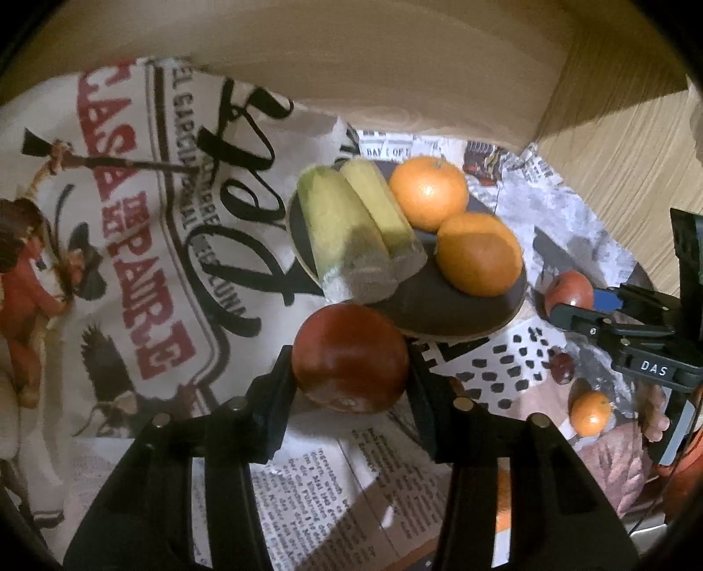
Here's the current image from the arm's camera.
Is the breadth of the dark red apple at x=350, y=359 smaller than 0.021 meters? no
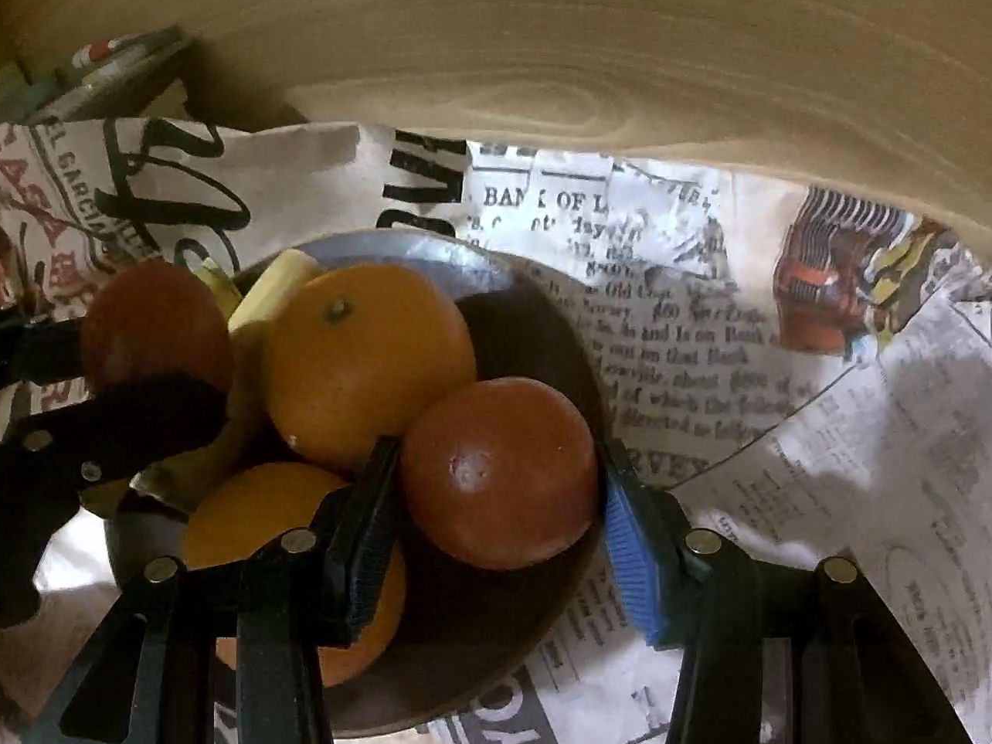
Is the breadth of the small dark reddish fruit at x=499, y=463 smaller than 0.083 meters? yes
